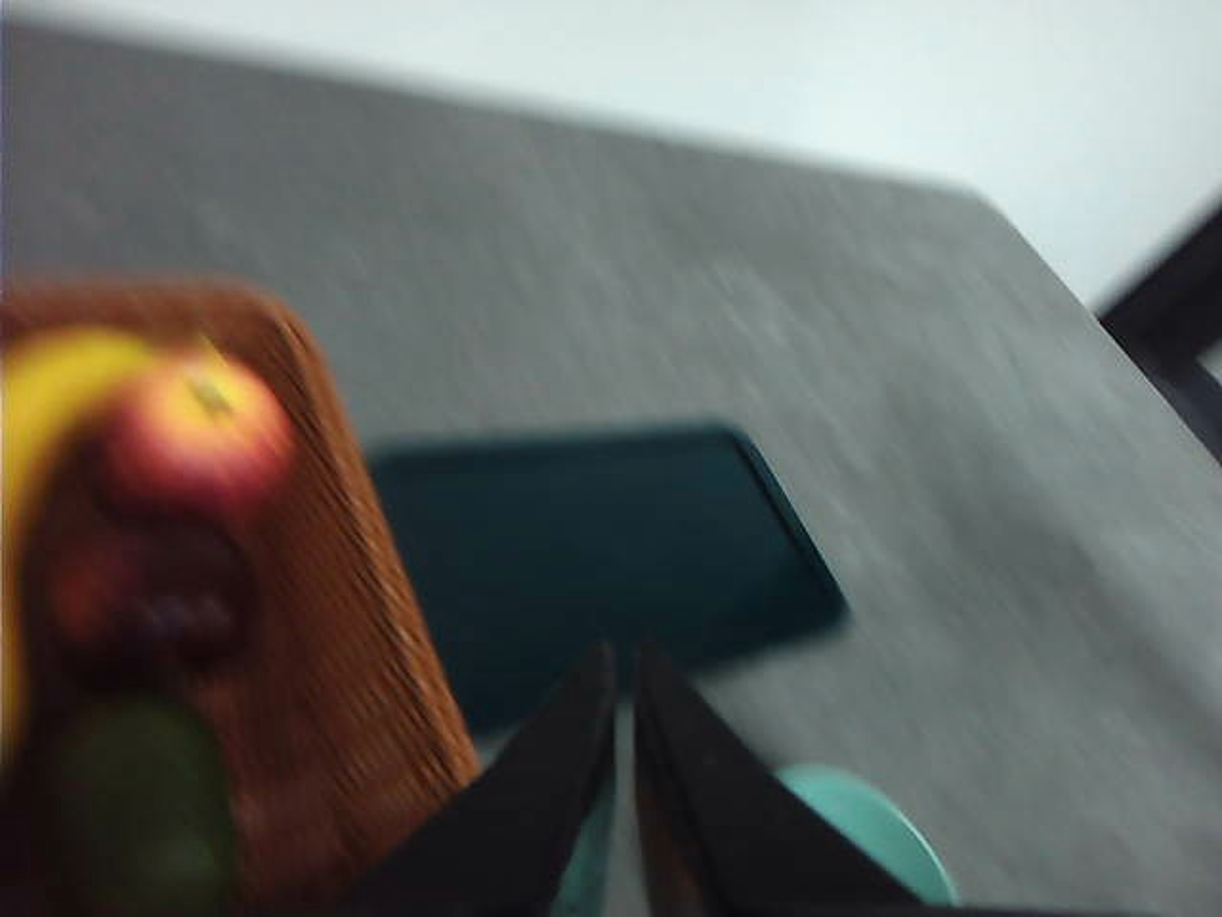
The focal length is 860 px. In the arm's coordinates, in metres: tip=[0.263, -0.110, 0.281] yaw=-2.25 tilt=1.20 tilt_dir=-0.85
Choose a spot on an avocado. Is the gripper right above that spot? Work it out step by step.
Avocado: pixel (144, 803)
Where the gripper would land: below the picture
Gap right in the picture ≈ -0.077 m
Gap up in the picture ≈ 0.052 m
Picture right, in the arm's axes = (cos(yaw), sin(yaw)) = (cos(-2.25), sin(-2.25)) = (-0.628, -0.778)
Picture up, in the arm's axes = (-sin(yaw), cos(yaw)) = (0.778, -0.628)
Move = gap right * picture right + gap up * picture up = -0.077 * (-0.628, -0.778) + 0.052 * (0.778, -0.628) = (0.089, 0.027) m
Goal = tip + move = (0.263, -0.110) + (0.089, 0.027) = (0.352, -0.083) m
Distance to move = sqrt(0.089^2 + 0.027^2) = 0.093 m
Lined up (within 0.02 m)? 0.093 >= 0.02, so no
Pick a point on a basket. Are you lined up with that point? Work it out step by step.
Basket: pixel (335, 554)
Where the gripper would land: below the picture
Gap right in the picture ≈ -0.044 m
Gap up in the picture ≈ 0.168 m
Picture right, in the arm's axes = (cos(yaw), sin(yaw)) = (cos(-2.25), sin(-2.25)) = (-0.628, -0.778)
Picture up, in the arm's axes = (-sin(yaw), cos(yaw)) = (0.778, -0.628)
Move = gap right * picture right + gap up * picture up = -0.044 * (-0.628, -0.778) + 0.168 * (0.778, -0.628) = (0.158, -0.071) m
Goal = tip + move = (0.263, -0.110) + (0.158, -0.071) = (0.421, -0.181) m
Distance to move = sqrt(0.158^2 + (-0.071)^2) = 0.173 m
Lined up (within 0.02 m)? 0.173 >= 0.02, so no
